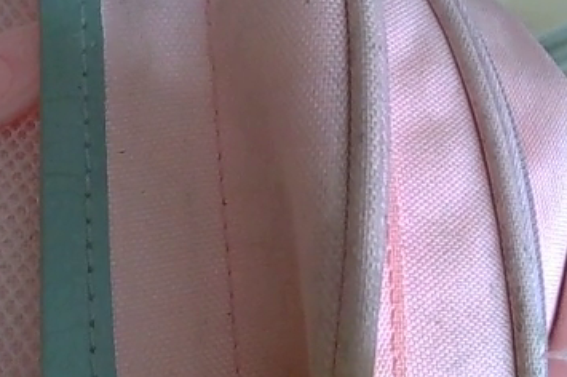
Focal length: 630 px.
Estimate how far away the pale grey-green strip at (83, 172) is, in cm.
9.8
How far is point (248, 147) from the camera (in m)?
0.10
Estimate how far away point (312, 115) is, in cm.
9.0
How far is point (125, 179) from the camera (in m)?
0.10
